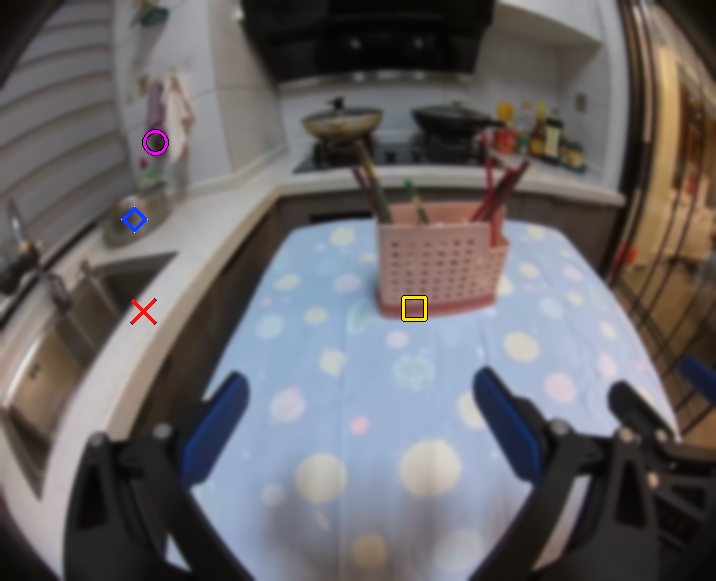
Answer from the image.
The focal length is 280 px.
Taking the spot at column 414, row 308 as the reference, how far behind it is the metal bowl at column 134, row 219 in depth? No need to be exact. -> 8 in more distance.
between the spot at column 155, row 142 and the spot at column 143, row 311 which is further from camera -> That's the spot at column 155, row 142.
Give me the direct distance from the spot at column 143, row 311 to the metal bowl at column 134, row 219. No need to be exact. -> That's roughly 17 in.
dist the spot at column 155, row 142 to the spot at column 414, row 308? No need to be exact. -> ~36 in
